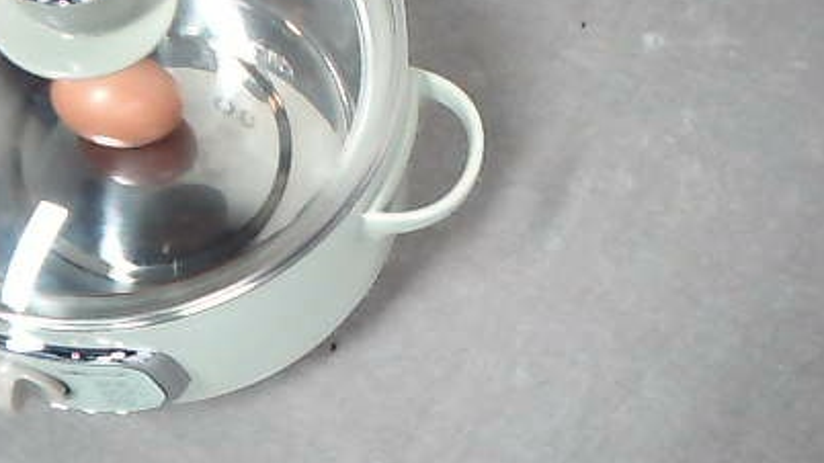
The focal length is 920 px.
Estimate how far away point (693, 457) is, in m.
0.459
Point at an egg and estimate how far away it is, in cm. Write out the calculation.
Pixel: (130, 107)
Endpoints: (62, 122), (180, 94)
Size in the image = sqrt((180 - 62)^2 + (122 - 94)^2) = 121 px
Actual size ≈ 5.4 cm
Depth = focal length * actual size / size in the image = 920 * 5.4 / 121 = 41.1 cm
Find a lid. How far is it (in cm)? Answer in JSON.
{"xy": [15, 220], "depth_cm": 44.0}
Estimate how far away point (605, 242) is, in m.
0.490
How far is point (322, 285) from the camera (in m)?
0.376
